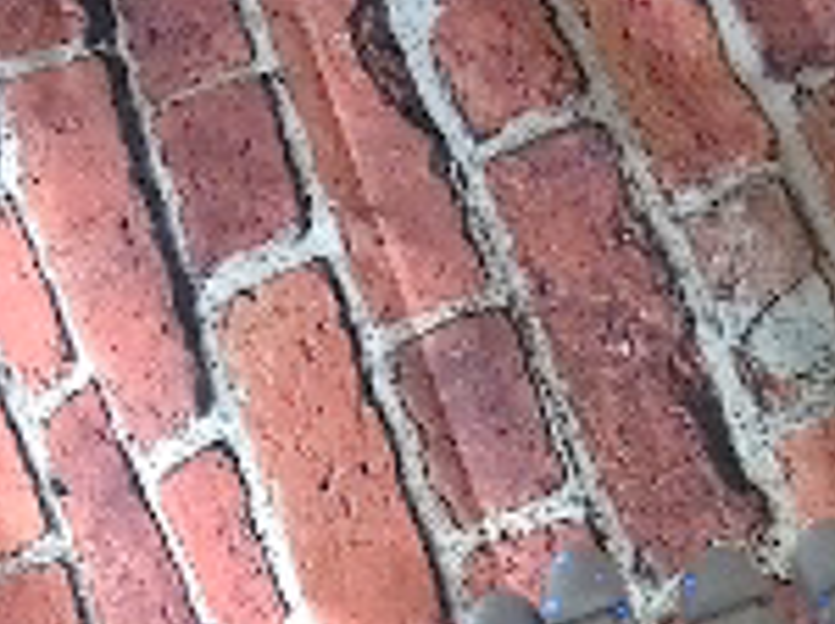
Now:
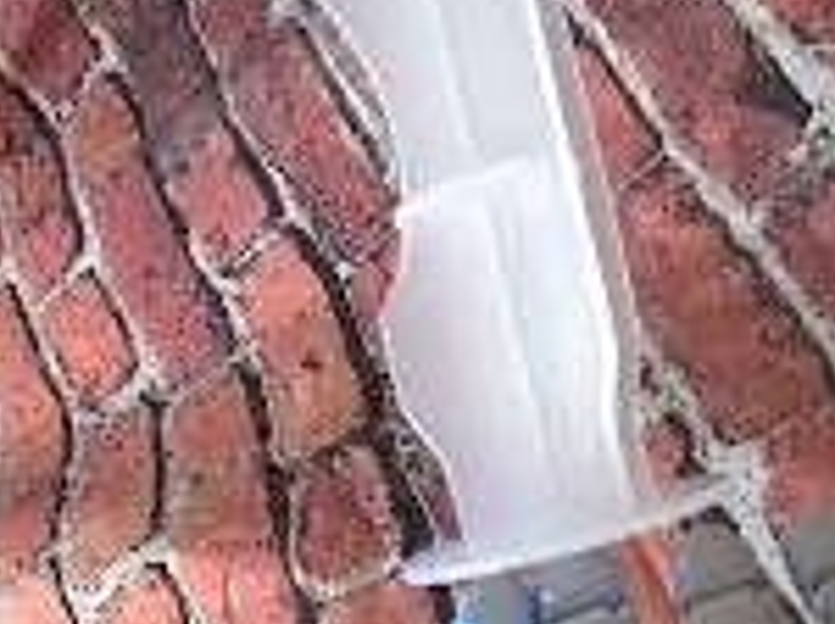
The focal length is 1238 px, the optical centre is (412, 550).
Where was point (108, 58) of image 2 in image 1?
out of view
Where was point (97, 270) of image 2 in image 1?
out of view
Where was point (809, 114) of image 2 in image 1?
out of view
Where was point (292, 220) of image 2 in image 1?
out of view
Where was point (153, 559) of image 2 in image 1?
out of view
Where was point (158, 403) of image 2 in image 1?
out of view
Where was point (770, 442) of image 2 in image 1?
out of view
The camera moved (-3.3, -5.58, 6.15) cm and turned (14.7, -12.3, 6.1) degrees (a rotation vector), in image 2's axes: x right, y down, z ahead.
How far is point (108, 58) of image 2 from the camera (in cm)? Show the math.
Same point in image 1: out of view, so can't triangulate
Depth by eye ≈ 93.0 cm
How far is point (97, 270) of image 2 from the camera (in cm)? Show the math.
Same point in image 1: out of view, so can't triangulate
Depth by eye ≈ 87.6 cm
